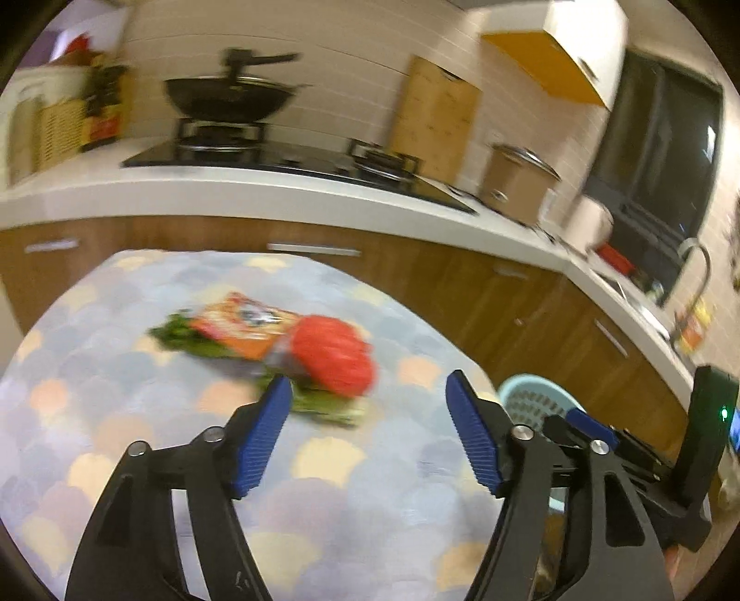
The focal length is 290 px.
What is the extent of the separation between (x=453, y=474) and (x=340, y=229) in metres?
0.368

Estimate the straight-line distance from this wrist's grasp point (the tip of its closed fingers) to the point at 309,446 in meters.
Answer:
0.118

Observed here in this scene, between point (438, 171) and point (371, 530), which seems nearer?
point (371, 530)

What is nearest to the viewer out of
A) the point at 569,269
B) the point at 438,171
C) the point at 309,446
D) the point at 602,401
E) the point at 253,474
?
the point at 253,474

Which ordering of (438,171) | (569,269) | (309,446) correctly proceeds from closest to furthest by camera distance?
(309,446), (569,269), (438,171)

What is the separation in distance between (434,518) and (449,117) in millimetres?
1132

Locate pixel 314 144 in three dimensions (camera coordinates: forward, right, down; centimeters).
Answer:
(82.3, -18.3, -53.5)

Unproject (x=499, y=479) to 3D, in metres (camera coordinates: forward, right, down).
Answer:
(0.061, 0.035, 0.047)

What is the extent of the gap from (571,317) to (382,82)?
0.978m

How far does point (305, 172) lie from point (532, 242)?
0.565 m

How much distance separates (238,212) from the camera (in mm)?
348

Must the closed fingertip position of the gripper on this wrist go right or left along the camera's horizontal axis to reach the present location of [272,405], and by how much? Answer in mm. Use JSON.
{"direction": "left", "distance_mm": 35}

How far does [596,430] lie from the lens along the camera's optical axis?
0.167m

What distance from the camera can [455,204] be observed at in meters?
0.581

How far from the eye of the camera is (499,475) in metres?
0.062

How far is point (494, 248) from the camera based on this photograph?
1.872 ft

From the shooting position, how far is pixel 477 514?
0.617ft

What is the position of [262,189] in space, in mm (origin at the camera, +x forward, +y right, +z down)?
(340, -144, -157)

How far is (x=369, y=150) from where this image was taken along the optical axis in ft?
2.152

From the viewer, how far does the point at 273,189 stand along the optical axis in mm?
346

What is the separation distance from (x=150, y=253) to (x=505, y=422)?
42.5cm

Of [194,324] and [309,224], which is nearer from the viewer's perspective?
[194,324]

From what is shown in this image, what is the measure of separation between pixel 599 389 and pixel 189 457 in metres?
0.922

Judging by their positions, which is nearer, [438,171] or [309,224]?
[309,224]

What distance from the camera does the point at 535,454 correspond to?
62 mm

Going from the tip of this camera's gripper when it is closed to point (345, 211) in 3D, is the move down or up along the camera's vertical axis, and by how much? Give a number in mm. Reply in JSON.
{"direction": "up", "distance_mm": 176}

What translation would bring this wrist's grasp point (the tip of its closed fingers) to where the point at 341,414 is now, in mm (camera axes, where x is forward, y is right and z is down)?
(92, -24, 55)
